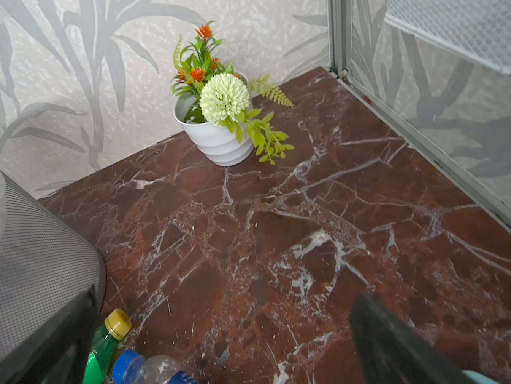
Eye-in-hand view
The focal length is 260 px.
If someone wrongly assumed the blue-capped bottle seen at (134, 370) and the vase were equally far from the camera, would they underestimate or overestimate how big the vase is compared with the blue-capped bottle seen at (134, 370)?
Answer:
underestimate
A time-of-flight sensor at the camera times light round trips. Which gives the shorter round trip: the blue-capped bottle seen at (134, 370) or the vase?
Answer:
the blue-capped bottle
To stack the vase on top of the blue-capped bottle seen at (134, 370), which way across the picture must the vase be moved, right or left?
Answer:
left
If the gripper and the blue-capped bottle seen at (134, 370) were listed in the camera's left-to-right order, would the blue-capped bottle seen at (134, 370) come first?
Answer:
yes
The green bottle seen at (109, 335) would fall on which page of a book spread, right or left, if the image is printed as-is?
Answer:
left
